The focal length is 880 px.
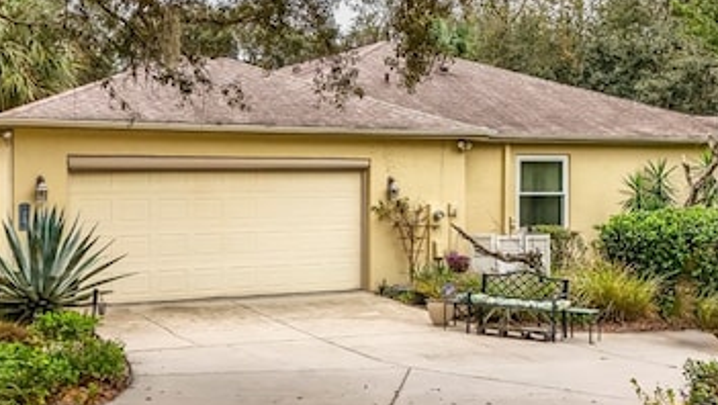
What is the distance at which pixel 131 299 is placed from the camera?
511 inches

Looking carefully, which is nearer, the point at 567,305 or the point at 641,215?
the point at 567,305

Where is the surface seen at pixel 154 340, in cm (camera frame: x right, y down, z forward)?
(-242, 163, 1030)

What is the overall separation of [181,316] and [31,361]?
5.10 metres

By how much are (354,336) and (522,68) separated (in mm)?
19561

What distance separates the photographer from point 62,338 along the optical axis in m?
8.37

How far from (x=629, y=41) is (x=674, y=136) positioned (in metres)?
9.52

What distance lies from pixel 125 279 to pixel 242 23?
5.84 metres

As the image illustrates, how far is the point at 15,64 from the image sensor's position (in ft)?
57.0

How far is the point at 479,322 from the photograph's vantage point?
461 inches

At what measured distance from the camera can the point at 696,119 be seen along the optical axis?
63.0 ft

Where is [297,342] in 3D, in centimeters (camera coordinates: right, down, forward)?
(-73, 166, 1043)

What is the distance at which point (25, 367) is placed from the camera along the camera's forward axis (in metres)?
6.86

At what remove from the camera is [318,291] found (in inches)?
569

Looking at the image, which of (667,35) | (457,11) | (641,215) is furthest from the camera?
(667,35)

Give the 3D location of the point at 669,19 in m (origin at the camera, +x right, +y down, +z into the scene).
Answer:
(9.24, -5.47, 26.75)

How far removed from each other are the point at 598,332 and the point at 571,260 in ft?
11.5

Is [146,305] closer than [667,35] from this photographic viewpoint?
Yes

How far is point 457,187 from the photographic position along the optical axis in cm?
1539

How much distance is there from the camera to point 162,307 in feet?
41.9

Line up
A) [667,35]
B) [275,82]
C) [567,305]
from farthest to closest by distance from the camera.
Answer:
[667,35] → [275,82] → [567,305]

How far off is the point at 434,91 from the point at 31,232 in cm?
976

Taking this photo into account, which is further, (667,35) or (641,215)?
(667,35)
